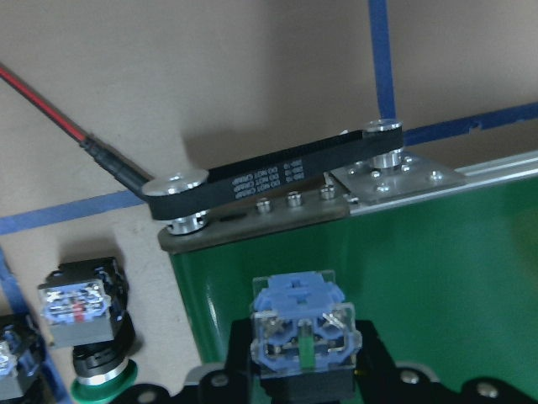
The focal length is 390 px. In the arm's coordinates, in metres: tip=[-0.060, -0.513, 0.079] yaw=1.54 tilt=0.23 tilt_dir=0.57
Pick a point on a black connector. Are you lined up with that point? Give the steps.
Black connector: at (123, 172)
Going straight down, the gripper lands at: (301, 343)
Error right in the picture ≈ -0.081 m
Error up in the picture ≈ 0.059 m
Picture right, in the arm's axes = (cos(yaw), sin(yaw)) = (cos(1.54), sin(1.54)) = (0.031, 1.000)
Picture up, in the arm's axes = (-sin(yaw), cos(yaw)) = (-1.000, 0.031)
Move = error right · picture right + error up · picture up = -0.081 · (0.031, 1.000) + 0.059 · (-1.000, 0.031) = (-0.062, -0.079) m
Goal = tip + move = (-0.060, -0.513) + (-0.062, -0.079) = (-0.122, -0.592) m
Distance to move = √((-0.062)² + (-0.079)²) = 0.100 m
Lined up (within 0.02 m)? 0.100 ≥ 0.02, so no
